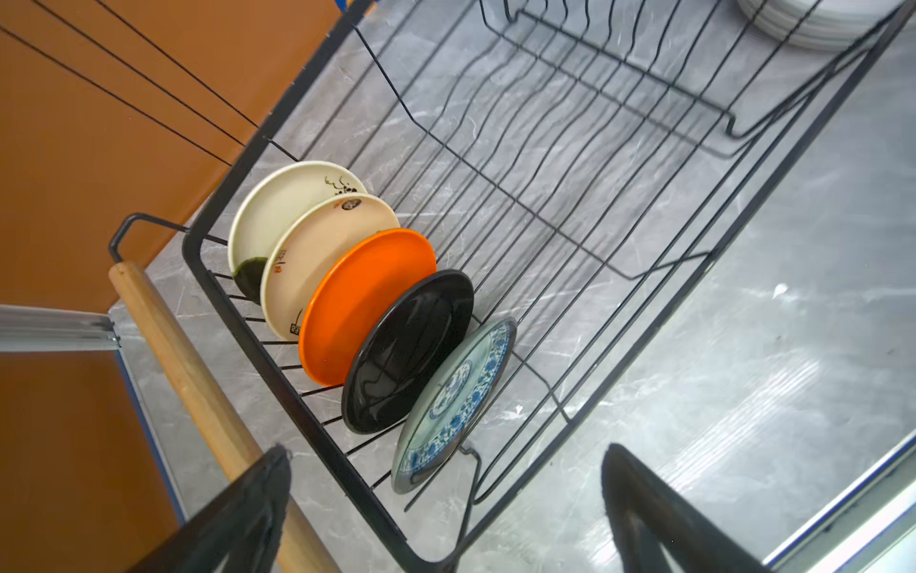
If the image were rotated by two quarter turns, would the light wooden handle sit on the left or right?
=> Right
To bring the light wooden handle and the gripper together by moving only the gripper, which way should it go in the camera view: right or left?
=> Left
